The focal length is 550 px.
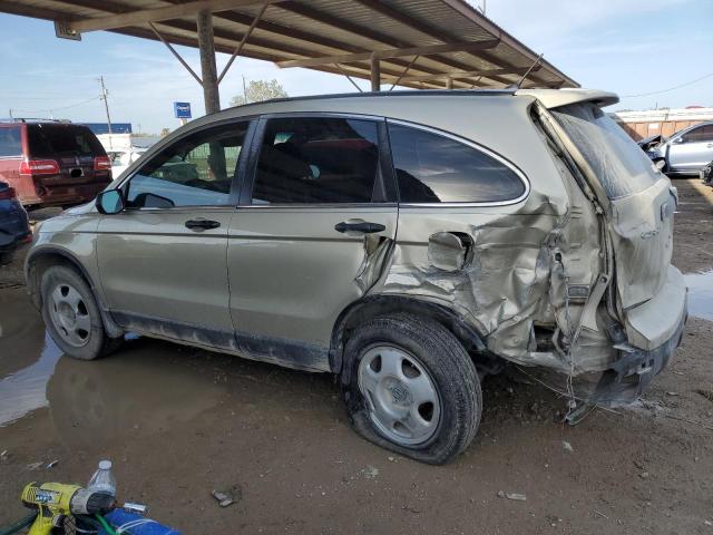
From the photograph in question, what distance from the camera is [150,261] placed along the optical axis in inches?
143

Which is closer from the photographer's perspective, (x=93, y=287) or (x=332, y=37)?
(x=93, y=287)

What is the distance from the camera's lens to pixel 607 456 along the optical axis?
2.89 metres

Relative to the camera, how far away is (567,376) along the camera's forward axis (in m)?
2.70

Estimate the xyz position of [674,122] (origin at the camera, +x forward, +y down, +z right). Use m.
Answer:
(31.50, -8.29, 18.14)

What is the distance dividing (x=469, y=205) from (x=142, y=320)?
8.12ft

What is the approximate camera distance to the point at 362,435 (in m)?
3.07

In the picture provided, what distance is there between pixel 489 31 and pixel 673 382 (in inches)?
393

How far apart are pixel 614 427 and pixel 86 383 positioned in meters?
3.49

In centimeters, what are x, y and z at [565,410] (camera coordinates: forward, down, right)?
(333, 86, 126)

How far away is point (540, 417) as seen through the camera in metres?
3.28

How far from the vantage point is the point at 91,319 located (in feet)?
13.5

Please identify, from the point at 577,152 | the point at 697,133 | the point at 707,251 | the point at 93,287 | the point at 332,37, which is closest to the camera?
the point at 577,152

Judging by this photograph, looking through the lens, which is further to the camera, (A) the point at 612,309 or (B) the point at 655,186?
(B) the point at 655,186

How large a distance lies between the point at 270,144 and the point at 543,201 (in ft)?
5.31

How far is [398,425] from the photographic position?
2.93 m

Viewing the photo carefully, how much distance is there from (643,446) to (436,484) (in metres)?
1.18

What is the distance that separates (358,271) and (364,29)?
1041cm

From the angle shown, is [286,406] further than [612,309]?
Yes

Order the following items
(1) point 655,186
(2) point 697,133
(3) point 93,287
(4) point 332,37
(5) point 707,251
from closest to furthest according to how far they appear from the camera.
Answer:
(1) point 655,186, (3) point 93,287, (5) point 707,251, (4) point 332,37, (2) point 697,133

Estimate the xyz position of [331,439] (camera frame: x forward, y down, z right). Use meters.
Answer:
(3.12, 0.97, -0.14)

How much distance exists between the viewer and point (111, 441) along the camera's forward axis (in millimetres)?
3172

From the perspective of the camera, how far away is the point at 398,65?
57.2 ft
